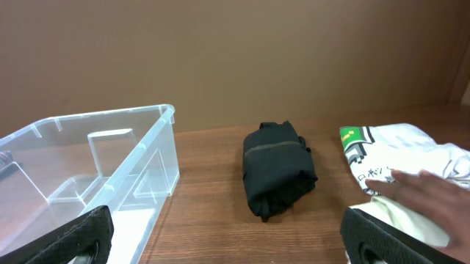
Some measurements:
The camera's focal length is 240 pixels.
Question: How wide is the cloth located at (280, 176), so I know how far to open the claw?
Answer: 10.4 cm

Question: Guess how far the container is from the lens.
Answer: 46.6 cm

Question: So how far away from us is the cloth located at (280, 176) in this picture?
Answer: 31.7 cm

